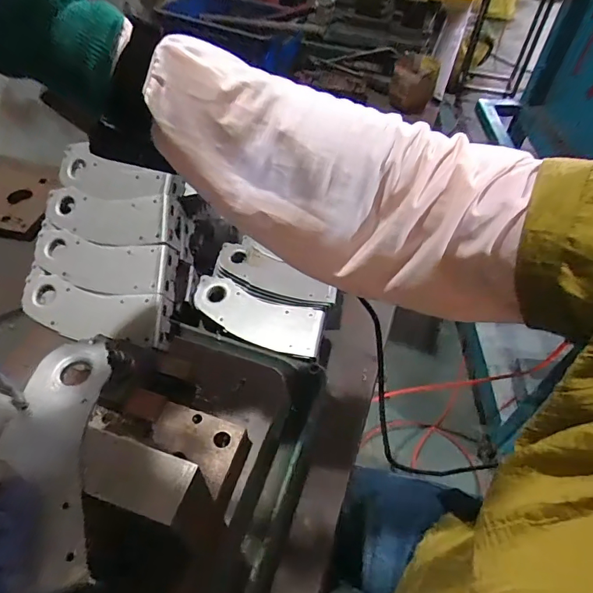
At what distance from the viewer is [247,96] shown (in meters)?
0.27

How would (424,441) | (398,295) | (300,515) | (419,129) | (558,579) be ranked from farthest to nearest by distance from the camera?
(424,441), (300,515), (398,295), (419,129), (558,579)

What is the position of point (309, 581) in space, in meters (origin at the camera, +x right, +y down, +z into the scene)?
(0.012, 0.271, 0.417)

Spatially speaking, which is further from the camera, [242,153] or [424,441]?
[424,441]

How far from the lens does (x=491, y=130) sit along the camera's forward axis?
1083 millimetres

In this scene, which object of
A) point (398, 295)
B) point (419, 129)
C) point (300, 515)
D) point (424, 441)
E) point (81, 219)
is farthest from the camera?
point (424, 441)

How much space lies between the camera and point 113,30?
25.2 cm

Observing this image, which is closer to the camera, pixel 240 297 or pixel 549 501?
pixel 549 501

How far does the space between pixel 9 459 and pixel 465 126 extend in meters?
2.59

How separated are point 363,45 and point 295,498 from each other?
3.391ft

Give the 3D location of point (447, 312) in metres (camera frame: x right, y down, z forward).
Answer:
(0.107, 0.011, 0.311)

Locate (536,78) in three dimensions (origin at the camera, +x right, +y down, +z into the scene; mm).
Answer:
(549, -499, 1005)

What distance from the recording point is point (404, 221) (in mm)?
276

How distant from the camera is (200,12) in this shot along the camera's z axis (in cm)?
111.3

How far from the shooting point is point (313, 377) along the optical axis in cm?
49.4

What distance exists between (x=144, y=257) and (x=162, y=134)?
271mm

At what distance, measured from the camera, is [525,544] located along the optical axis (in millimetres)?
257

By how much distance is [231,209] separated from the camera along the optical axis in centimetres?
29.2

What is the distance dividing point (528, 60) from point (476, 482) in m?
2.16

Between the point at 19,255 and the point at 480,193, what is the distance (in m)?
0.67

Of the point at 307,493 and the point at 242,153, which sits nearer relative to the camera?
the point at 242,153

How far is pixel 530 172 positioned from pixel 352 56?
38.06 inches

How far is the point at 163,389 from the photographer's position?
0.44 metres
